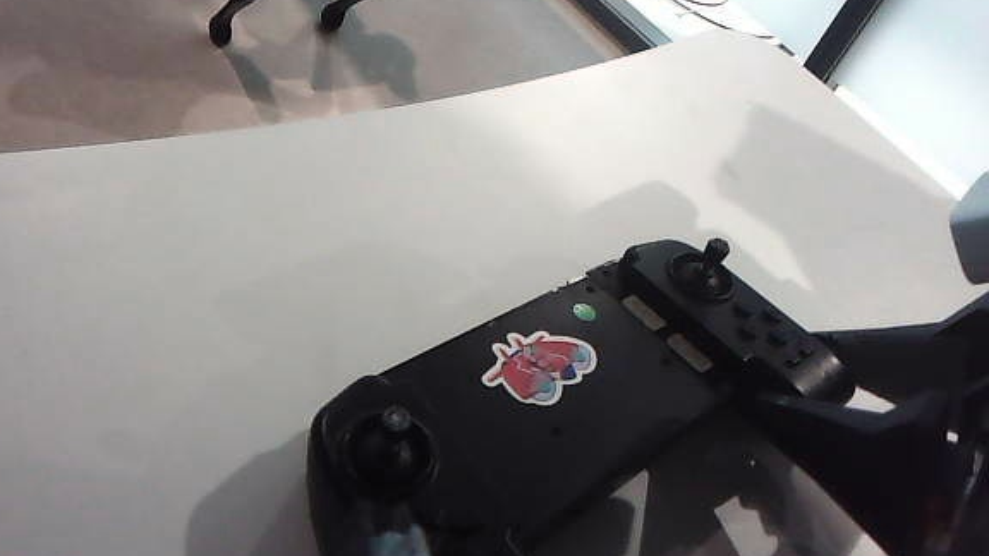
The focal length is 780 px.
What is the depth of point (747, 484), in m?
0.341
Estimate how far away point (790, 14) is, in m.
1.516
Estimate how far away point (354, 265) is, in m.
0.369
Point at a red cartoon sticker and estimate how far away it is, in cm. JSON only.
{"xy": [540, 362], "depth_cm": 32.1}
